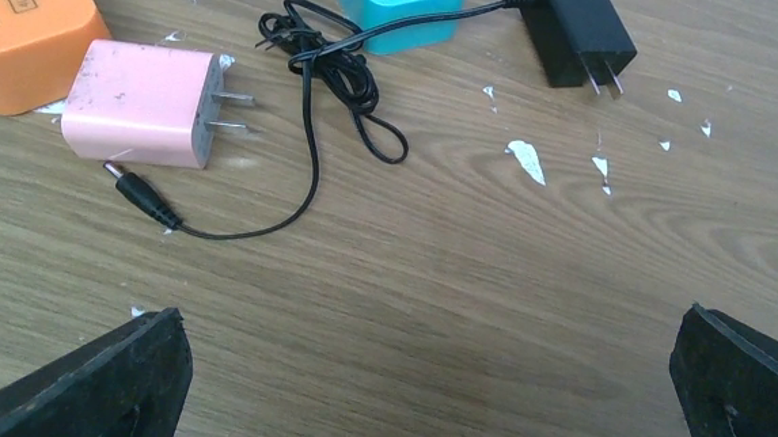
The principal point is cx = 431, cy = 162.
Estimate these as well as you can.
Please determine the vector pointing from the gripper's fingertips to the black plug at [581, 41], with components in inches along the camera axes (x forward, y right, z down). (5.3, 2.5, -3.4)
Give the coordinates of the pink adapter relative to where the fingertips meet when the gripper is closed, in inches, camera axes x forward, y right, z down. (3.3, -3.9, -2.1)
